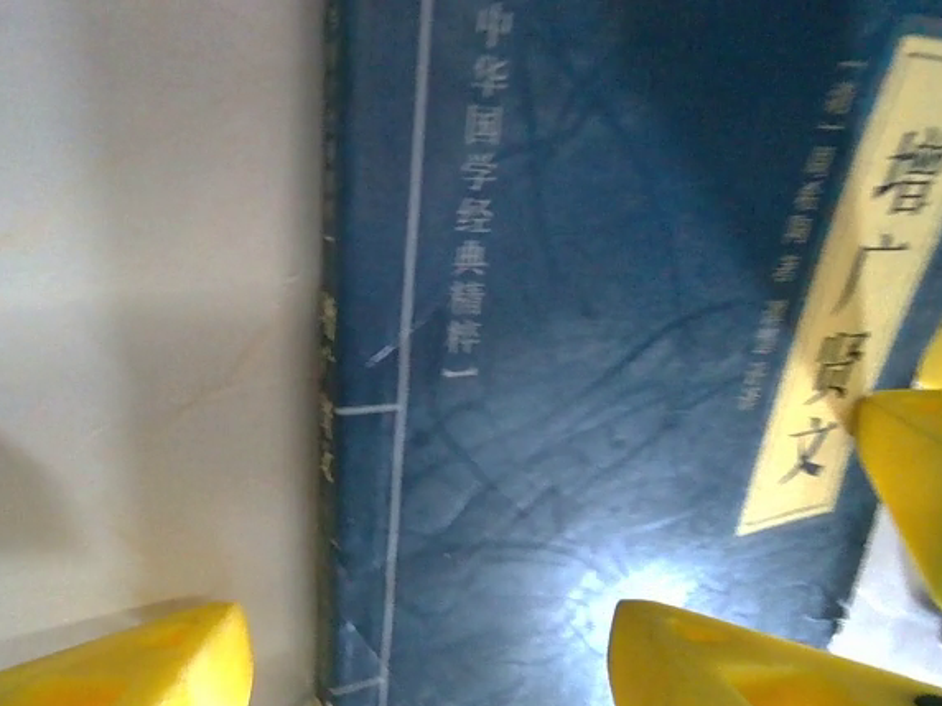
### Swiping the pale title label at (885, 231) away from the gripper: left or right, from the camera's view?
Right.

### For someone standing behind the camera and facing the same way, is the navy book at (633, 231) to their left or right of the pale title label at (885, 231)?
Left.

